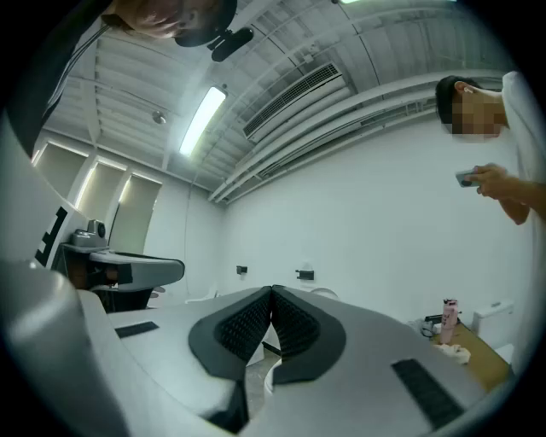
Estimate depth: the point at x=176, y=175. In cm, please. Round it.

The depth is 225 centimetres.

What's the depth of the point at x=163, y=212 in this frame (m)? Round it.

Roughly 2.11 metres.

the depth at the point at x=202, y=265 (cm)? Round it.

Its depth is about 242 centimetres.

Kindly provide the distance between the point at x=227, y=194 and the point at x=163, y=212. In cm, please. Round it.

Close to 139 centimetres.

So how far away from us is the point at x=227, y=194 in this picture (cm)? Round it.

Maybe 270 centimetres.

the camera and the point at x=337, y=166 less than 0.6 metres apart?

no

